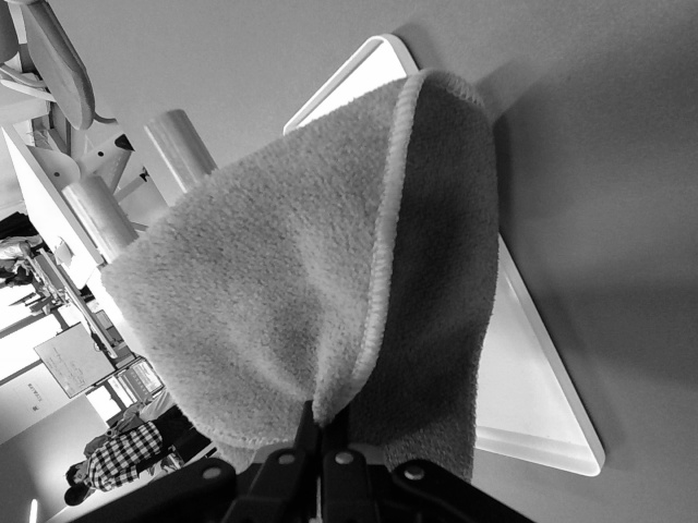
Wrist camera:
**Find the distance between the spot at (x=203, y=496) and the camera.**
~102 mm

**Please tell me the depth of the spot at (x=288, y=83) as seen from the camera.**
~245 mm

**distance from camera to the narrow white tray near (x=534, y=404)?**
~230 mm

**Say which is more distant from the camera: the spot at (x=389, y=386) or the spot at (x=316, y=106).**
the spot at (x=316, y=106)

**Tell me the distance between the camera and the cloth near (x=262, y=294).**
~141 mm

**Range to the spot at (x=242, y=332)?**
~145 mm

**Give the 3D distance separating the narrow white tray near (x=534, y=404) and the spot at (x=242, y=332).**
~170 mm

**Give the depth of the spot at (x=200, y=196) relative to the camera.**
~138 mm

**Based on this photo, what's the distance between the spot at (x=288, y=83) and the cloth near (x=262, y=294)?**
~156 mm

